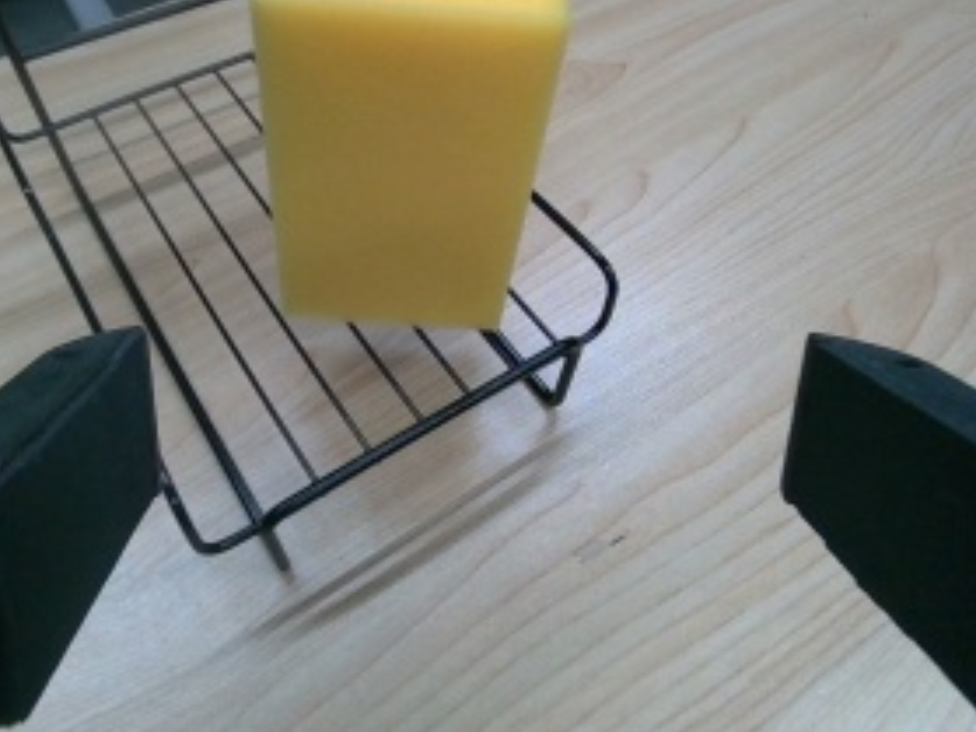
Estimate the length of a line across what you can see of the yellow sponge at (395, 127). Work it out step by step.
True size: about 6.7 cm
Edges: (262, 116), (541, 140)
Size in pixels = sqrt((541 - 262)^2 + (140 - 116)^2) = 280 px
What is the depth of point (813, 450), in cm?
9.0
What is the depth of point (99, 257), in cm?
30.5
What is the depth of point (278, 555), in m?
0.23
